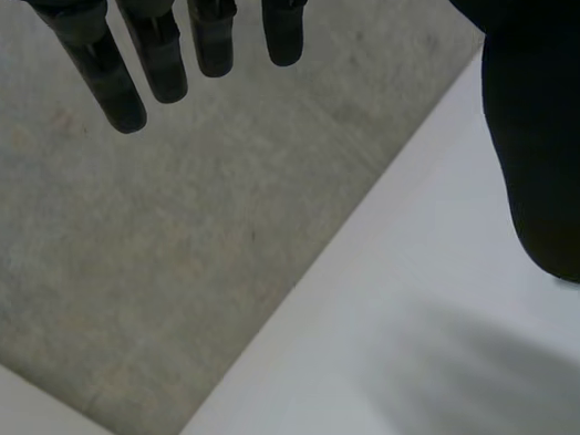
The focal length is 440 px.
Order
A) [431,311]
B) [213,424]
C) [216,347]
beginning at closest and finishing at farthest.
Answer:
[431,311]
[213,424]
[216,347]

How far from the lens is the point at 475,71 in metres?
0.66

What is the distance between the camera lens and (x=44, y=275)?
0.61m

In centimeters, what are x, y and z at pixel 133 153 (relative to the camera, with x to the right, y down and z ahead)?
(-22.4, -9.2, 62.5)

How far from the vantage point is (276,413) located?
17.27 inches

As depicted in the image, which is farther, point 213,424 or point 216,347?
point 216,347

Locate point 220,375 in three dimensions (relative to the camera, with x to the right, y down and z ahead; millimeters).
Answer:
(-107, 246, 670)

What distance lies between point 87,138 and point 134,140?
62 millimetres

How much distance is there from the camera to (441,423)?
10.14 inches

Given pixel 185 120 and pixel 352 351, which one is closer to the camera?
pixel 352 351

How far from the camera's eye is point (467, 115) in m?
0.55

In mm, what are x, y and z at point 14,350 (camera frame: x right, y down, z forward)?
(-389, 188, 612)

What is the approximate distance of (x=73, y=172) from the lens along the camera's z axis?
0.61 metres

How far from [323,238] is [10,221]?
0.45 metres

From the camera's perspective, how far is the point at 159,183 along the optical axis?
2.082 ft

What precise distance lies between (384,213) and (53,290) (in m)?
0.47

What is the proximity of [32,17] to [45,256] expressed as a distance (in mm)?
326

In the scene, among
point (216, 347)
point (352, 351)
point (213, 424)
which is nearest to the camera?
point (352, 351)

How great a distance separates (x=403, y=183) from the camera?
1.916ft

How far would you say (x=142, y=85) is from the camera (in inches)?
24.38

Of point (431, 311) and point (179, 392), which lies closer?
point (431, 311)

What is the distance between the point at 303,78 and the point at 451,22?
10.48 inches

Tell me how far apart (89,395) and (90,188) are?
0.999ft
